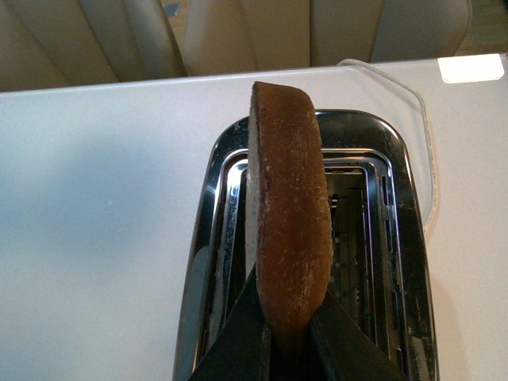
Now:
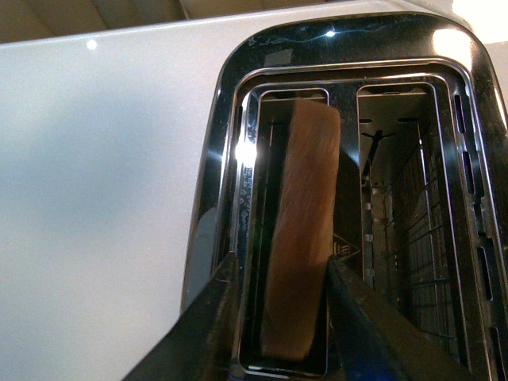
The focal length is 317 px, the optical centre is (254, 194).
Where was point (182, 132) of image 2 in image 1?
[180, 177]
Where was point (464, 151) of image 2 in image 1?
[386, 219]
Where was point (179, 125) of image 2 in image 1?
[178, 171]
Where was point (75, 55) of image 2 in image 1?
[87, 104]
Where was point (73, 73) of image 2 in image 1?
[85, 120]
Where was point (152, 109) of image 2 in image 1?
[155, 155]
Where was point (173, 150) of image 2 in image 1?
[172, 193]
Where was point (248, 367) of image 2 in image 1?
out of view
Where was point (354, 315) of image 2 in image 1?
on the gripper
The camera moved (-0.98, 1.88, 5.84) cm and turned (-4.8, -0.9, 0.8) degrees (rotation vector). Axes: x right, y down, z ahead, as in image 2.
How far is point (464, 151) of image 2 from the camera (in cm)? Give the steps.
In image 1: (386, 219)
Lens distortion: small
With the camera's turn undone = (386, 219) rotated by (4.8, 0.9, -0.8) degrees = (392, 191)
Shift in x = 392 − 464 = -72 px
Pixels from centre = 392 − 254 = 138 px
Depth = (focal length × move right − pixels from centre × move ahead) / shift = (317 × (-0.98) − 138 × 5.84) / (-72) = (-310.66 − 805.92) / (-72) = -1116.58 / (-72) = 15.5 cm
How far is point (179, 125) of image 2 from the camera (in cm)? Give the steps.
In image 1: (178, 171)
Lens distortion: small
With the camera's turn undone = (178, 171) rotated by (4.8, 0.9, -0.8) degrees = (182, 145)
Shift in y = 145 − 125 = 20 px
Pixels from centre = 145 − 194 = -49 px
Depth = (focal length × move down − pixels from centre × move ahead) / shift = (317 × 1.88 − (-49) × 5.84) / 20 = (595.96 − (-286.16)) / 20 = 882.12 / 20 = 44.1 cm
